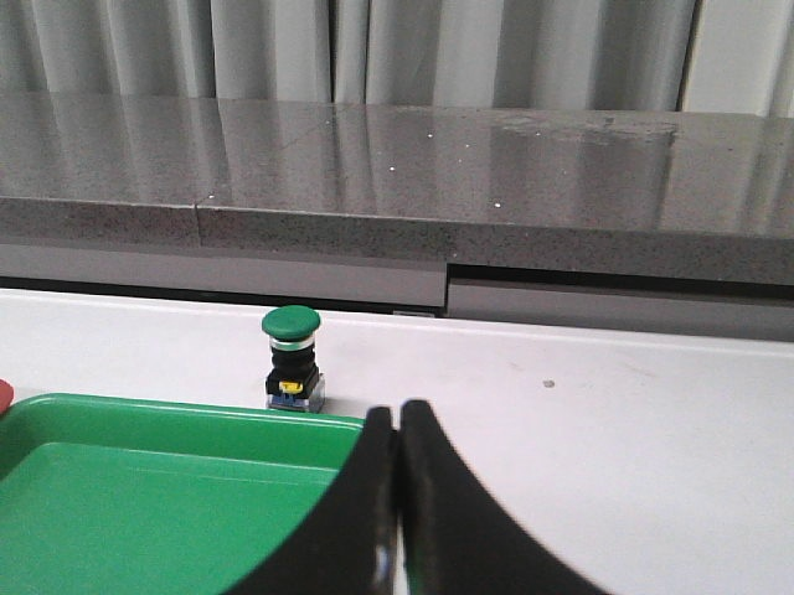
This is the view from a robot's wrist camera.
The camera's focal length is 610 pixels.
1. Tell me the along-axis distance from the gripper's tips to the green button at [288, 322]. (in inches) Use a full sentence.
Looking down the gripper's axis, the fingertips are behind the green button at [288, 322] by 10.2in.
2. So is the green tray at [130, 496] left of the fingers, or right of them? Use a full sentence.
Horizontally, the green tray at [130, 496] is offset from the gripper to the left.
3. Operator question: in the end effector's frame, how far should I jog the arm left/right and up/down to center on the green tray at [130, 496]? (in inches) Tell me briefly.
Move the gripper 6.1in to the left and 6.7in down.
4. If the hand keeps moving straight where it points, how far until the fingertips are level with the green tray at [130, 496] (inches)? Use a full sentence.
Depth-wise, along the approach, the green tray at [130, 496] lies in front of the fingers by 7.5in.
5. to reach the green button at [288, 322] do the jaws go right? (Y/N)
N
